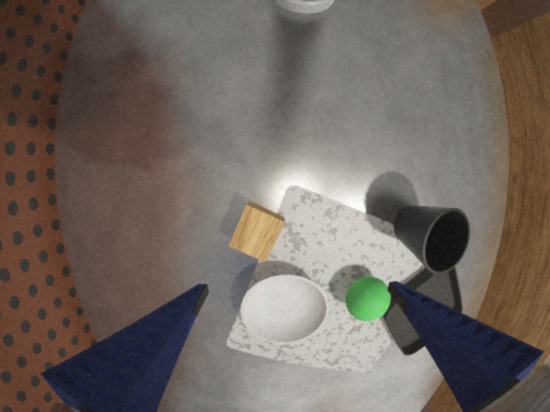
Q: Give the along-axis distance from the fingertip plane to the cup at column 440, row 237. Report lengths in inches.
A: 4.7in.
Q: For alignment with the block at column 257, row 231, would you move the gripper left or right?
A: Left.
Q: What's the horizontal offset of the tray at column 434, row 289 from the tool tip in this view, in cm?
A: 23.3cm to the right.
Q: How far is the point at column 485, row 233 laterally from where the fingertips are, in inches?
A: 13.5in to the right.
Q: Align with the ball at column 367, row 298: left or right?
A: Right.
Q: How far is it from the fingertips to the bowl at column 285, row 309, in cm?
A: 19.4cm.
